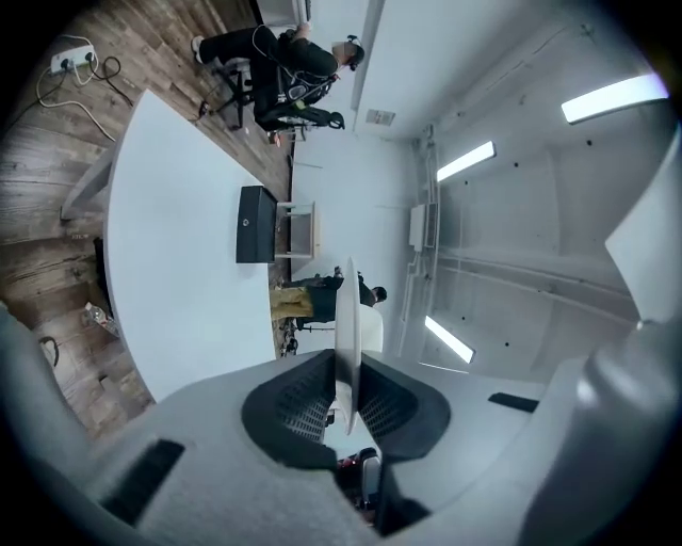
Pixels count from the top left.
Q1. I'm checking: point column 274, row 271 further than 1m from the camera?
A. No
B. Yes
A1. B.

